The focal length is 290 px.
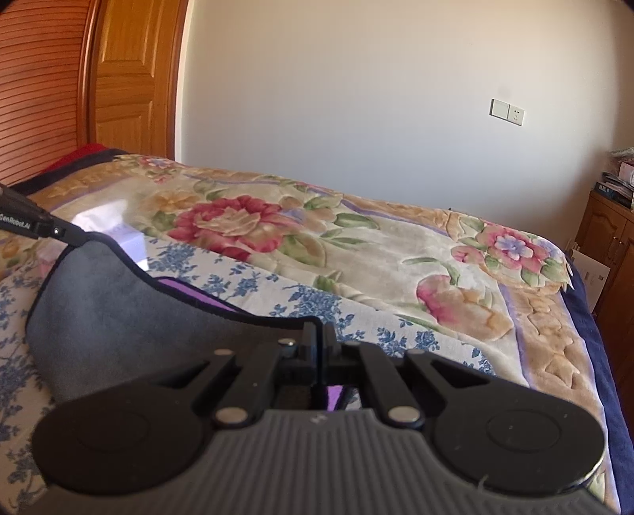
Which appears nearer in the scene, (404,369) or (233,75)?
(404,369)

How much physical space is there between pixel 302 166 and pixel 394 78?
67.9cm

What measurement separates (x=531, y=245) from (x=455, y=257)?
10.16 inches

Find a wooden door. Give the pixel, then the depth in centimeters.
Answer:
[130, 75], 114.7 centimeters

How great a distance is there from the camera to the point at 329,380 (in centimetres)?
9.4

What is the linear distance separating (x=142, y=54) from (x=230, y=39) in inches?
21.12

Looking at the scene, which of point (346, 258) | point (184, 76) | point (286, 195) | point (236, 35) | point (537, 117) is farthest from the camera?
point (184, 76)

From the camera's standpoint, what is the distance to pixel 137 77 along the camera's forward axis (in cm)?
119.7

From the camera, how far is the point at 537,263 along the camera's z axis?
1.756 ft

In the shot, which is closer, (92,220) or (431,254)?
(92,220)

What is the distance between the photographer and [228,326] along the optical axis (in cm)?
17.9

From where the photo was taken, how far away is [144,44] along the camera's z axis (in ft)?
3.667

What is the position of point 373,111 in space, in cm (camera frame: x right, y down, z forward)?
(26.0, -72.1, 127.0)

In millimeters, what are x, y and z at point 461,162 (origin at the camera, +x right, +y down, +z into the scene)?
(671, -466, 1227)

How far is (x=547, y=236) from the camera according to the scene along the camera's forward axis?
118.2 cm

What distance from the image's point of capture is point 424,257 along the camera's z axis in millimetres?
521

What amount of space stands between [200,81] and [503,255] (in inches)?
72.98

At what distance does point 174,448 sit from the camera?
42 mm
